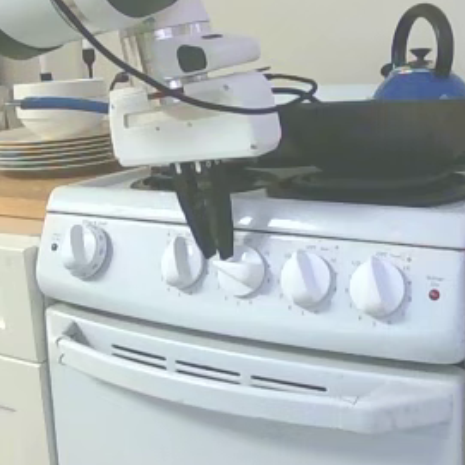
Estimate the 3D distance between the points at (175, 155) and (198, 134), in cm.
4.0
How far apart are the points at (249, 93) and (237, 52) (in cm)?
3.8
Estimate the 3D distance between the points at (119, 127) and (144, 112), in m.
0.043
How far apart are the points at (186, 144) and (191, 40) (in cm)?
9.9
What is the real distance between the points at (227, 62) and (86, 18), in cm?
12.1
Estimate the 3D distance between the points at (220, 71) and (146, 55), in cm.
7.3
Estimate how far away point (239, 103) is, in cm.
57.5
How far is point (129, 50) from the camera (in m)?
0.616
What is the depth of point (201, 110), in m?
0.615
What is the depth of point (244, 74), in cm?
58.7
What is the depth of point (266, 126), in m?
0.587
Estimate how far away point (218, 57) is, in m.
0.571
